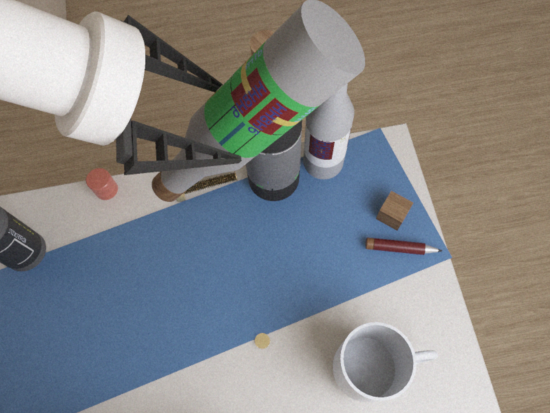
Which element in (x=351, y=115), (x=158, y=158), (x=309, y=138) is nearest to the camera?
(x=158, y=158)

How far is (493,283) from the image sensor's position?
1.457 m

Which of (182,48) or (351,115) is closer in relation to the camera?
(351,115)

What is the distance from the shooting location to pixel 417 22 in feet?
5.918

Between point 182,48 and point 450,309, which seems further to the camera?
point 182,48

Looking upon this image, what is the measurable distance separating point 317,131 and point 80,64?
0.370 m

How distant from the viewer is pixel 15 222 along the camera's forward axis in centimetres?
65.3

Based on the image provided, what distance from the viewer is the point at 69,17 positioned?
1.849 m

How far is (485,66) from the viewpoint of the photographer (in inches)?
68.10

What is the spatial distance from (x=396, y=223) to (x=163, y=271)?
32.9 centimetres

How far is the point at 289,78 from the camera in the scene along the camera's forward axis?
0.344m

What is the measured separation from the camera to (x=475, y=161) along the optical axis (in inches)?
62.98

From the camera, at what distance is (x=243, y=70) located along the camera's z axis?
371 mm

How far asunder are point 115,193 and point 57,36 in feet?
1.547

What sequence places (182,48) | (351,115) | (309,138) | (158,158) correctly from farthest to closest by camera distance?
1. (182,48)
2. (309,138)
3. (351,115)
4. (158,158)

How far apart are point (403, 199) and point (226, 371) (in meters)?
0.331

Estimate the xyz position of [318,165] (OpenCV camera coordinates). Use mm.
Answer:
(61, -58, 721)

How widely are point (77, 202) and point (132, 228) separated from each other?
97 mm

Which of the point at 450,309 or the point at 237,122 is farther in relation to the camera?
the point at 450,309

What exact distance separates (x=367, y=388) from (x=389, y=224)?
8.73 inches

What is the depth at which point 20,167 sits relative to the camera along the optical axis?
163.0cm

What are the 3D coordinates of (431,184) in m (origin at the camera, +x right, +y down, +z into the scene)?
(0.478, -0.067, 1.574)

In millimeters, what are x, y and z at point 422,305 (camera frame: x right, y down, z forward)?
(199, 133, 691)
